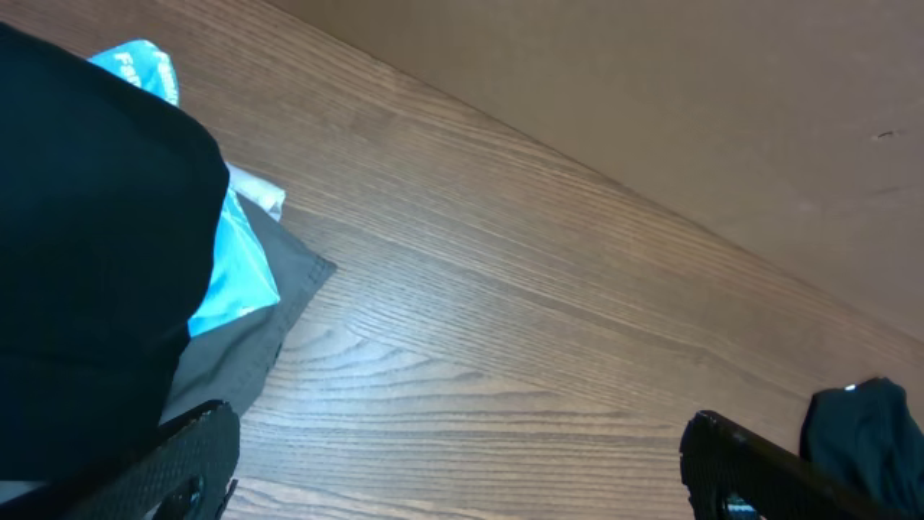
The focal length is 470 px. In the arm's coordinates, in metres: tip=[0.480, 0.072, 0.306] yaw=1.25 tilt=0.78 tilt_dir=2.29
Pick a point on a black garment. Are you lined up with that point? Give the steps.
Black garment: pixel (113, 174)
Going straight down, the gripper lands at: (283, 369)
Error right in the picture ~ -0.101 m
Error up in the picture ~ 0.098 m
Picture right, in the arm's axes = (cos(yaw), sin(yaw)) = (cos(1.25), sin(1.25)) = (0.315, 0.949)
Picture up, in the arm's axes = (-sin(yaw), cos(yaw)) = (-0.949, 0.315)
Move = error right * picture right + error up * picture up = -0.101 * (0.315, 0.949) + 0.098 * (-0.949, 0.315) = (-0.125, -0.065) m
Target = tip + move = (0.480, 0.072) + (-0.125, -0.065) = (0.355, 0.007) m
Distance to move = sqrt((-0.125)**2 + (-0.065)**2) = 0.141 m
Lined up (within 0.02 m)? 0.141 >= 0.02, so no
